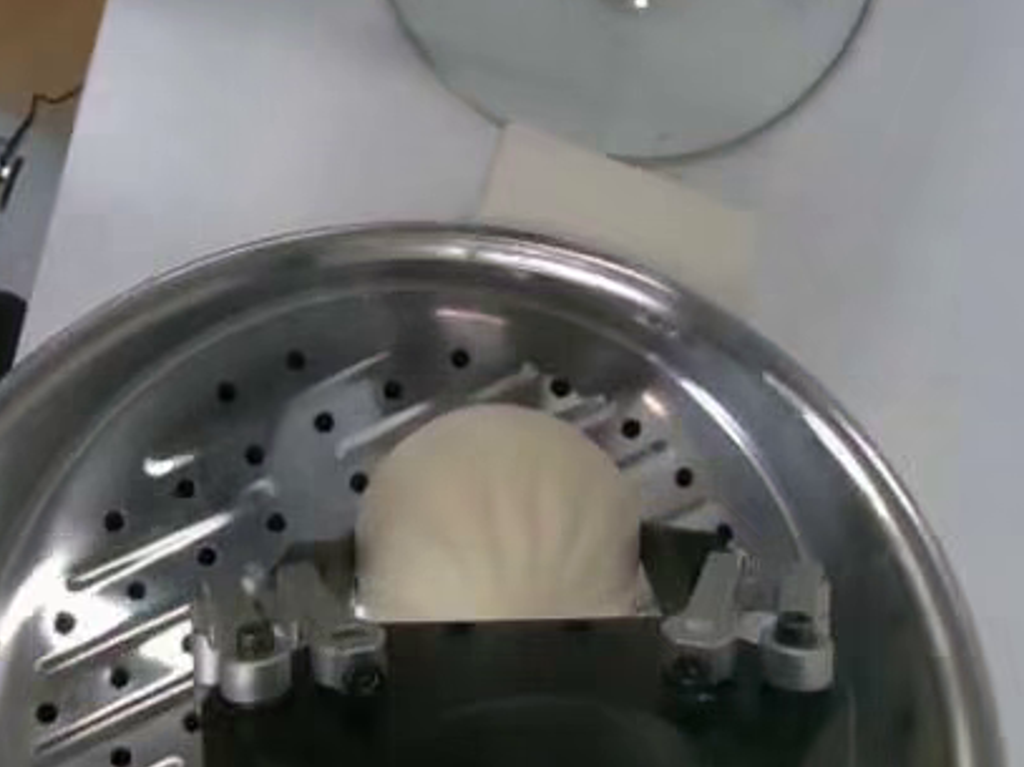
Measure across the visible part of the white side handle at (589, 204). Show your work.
True size ≈ 7.6 cm
Edge pixels: (491, 169), (754, 263)
Size in the image = sqrt((754 - 491)^2 + (263 - 169)^2) = 279 px
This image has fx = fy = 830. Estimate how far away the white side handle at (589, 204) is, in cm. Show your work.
Depth = focal length * true size / size in the image = 830 * 7.6 / 279 = 22.6 cm
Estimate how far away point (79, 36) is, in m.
1.189
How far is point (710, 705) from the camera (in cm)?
14.7
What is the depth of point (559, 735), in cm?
13.5
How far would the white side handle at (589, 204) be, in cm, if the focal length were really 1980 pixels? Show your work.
Depth = focal length * true size / size in the image = 1980 * 7.6 / 279 = 53.9 cm
